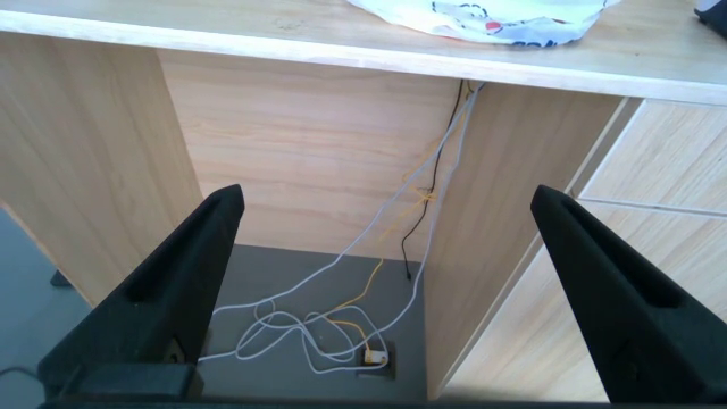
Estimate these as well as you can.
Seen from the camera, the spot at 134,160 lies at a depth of 0.792 meters.
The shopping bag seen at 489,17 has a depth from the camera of 0.304 meters.
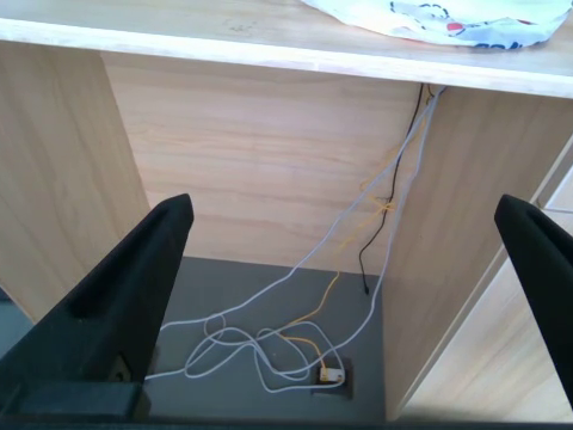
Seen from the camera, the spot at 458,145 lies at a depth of 0.658 meters.
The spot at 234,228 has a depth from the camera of 1.255 meters.
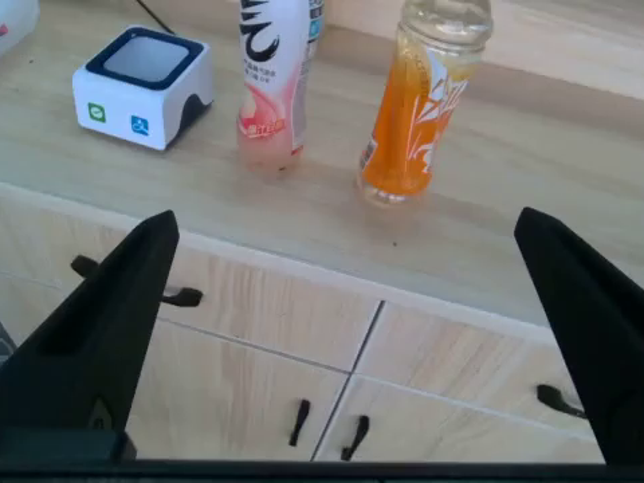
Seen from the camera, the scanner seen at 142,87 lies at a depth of 0.347 meters.
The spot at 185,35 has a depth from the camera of 0.536 meters.
